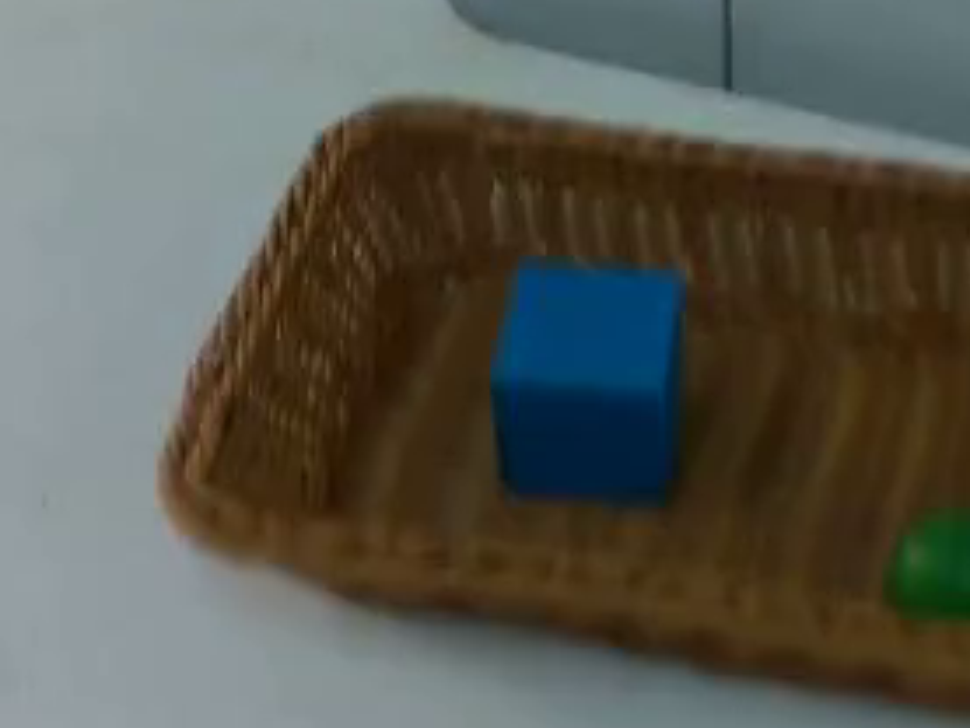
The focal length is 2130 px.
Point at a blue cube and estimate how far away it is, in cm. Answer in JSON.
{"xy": [583, 379], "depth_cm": 60.0}
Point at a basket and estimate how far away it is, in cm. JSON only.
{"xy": [912, 344], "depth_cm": 68.1}
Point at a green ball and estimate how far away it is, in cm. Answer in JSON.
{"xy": [964, 565], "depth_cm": 56.9}
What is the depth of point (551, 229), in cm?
69.7
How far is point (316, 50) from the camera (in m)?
0.83
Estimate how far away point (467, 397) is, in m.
0.67
